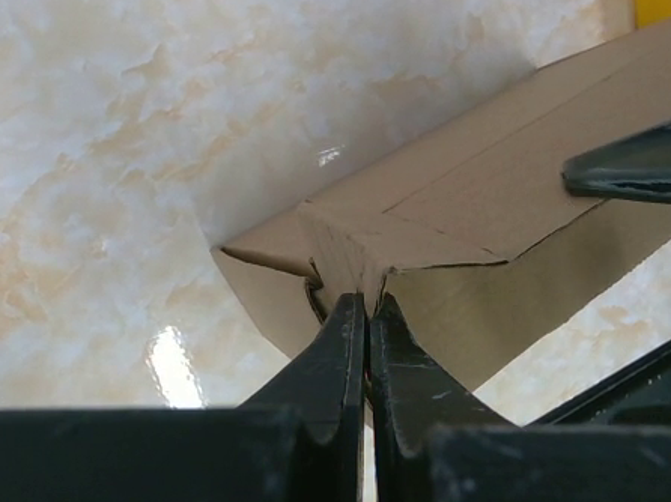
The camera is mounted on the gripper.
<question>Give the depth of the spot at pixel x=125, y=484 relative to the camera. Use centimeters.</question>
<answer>3.3 cm</answer>
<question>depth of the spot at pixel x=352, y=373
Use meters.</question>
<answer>0.094 m</answer>
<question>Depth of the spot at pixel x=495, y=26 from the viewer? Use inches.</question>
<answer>15.7 in</answer>
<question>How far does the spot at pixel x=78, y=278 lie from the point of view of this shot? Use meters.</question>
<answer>0.321 m</answer>
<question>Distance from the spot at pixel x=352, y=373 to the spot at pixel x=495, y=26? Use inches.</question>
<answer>14.5 in</answer>
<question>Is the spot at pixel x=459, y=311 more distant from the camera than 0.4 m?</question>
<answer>no</answer>
